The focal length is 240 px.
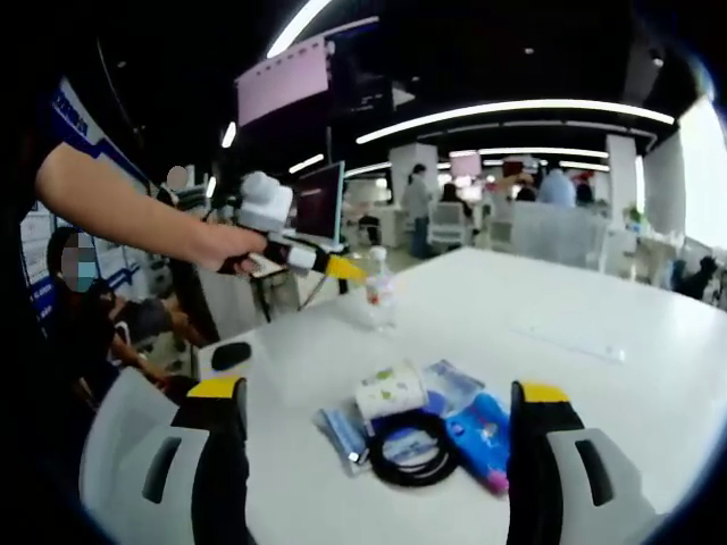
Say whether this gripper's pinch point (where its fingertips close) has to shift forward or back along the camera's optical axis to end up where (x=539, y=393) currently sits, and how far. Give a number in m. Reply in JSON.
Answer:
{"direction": "back", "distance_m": 0.053}

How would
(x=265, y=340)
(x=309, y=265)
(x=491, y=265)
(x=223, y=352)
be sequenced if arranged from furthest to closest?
(x=491, y=265)
(x=265, y=340)
(x=223, y=352)
(x=309, y=265)

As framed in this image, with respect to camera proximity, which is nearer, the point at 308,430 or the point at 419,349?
the point at 308,430

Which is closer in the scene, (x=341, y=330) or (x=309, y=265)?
(x=309, y=265)

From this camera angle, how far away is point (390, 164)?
5259 millimetres

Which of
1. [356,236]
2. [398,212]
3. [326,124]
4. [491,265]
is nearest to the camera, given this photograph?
[326,124]

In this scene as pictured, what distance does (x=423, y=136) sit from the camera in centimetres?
501.6

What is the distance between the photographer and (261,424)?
11.00 inches

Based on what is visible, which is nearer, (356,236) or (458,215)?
(458,215)

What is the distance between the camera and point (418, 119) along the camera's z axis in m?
3.788

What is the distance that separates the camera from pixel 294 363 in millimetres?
425

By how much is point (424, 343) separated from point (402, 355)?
0.057 meters

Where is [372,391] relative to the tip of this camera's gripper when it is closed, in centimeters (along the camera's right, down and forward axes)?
(-1.5, 8.2, 13.9)

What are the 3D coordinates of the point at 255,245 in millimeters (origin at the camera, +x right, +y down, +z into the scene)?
(-150, -39, 274)

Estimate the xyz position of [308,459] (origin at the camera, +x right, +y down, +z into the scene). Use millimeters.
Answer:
(-84, 229, 229)

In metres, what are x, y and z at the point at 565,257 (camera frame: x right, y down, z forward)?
(0.959, -0.100, 0.934)

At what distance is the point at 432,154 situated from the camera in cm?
509.4

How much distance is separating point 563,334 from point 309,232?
0.803 m

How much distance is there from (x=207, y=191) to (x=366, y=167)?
3667mm

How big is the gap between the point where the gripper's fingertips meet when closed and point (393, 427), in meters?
0.187

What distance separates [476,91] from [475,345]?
13.081ft

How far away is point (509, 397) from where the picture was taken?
285 millimetres

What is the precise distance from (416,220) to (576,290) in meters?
3.039

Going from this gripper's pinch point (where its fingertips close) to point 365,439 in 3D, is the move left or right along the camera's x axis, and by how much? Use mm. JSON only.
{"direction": "left", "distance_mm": 24}

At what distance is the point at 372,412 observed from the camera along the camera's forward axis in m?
0.259

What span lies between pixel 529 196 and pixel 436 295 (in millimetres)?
1895

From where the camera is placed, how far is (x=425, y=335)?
483mm
